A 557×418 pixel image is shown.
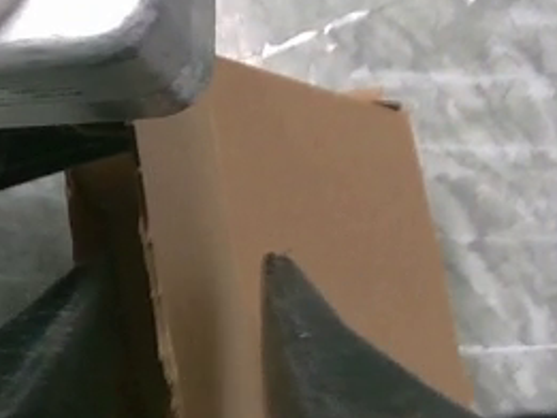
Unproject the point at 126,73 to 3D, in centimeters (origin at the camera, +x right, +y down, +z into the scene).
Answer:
(-1.7, -1.5, 9.0)

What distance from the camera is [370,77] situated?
331 millimetres

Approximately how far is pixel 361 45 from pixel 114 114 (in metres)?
0.237

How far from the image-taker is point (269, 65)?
0.330 m

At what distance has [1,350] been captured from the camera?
0.096m

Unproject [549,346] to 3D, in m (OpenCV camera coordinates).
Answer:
(0.097, 0.049, 0.314)

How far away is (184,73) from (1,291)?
23.3cm

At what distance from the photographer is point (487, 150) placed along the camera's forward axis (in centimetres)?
32.7

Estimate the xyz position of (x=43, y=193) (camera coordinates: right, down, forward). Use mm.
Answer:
(-90, -6, 315)

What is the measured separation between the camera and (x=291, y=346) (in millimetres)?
101

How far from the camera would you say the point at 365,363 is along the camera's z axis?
0.315 ft

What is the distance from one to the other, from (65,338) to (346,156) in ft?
0.483

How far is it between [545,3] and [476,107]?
53 mm

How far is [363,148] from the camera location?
0.247 meters

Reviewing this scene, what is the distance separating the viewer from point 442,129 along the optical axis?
1.077 feet

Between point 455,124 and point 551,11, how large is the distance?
2.47 inches

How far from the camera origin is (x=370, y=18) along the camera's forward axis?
33.6 centimetres
